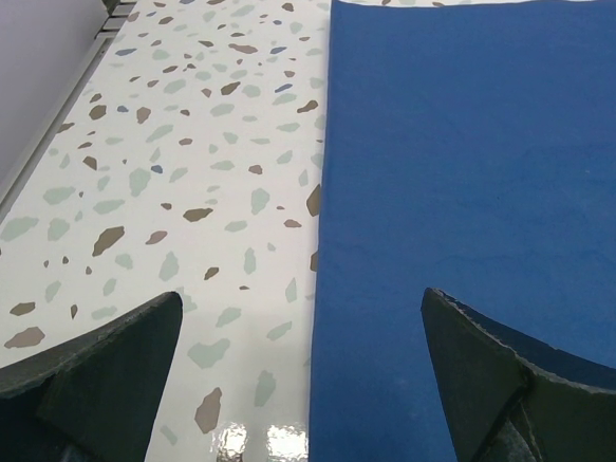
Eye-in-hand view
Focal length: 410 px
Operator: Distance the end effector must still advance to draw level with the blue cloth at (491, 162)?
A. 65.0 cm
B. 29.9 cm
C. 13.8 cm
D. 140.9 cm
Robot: C
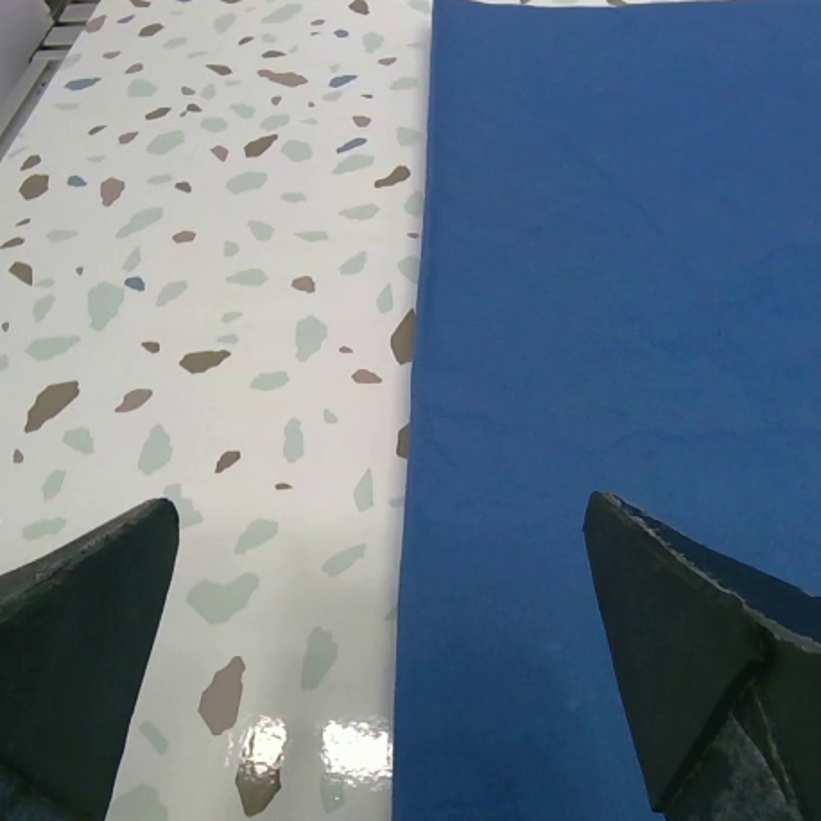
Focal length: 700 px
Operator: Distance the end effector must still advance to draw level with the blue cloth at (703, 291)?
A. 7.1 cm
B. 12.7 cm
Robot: B
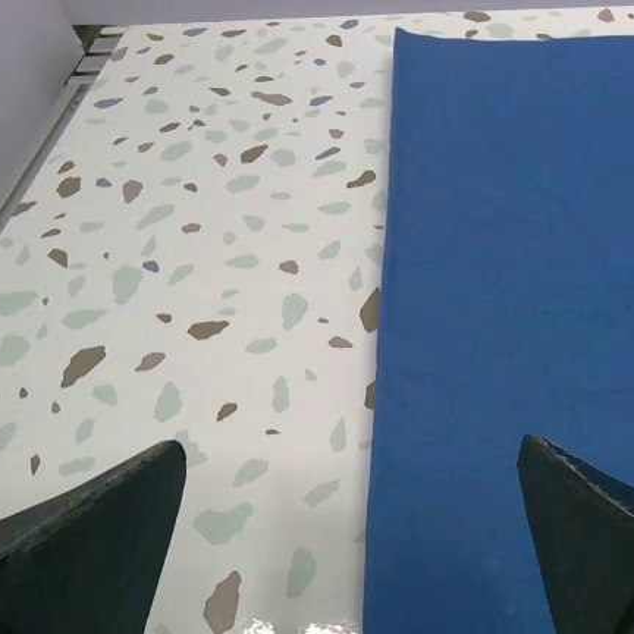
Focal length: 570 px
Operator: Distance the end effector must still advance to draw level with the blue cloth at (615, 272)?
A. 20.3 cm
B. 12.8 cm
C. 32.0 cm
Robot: B
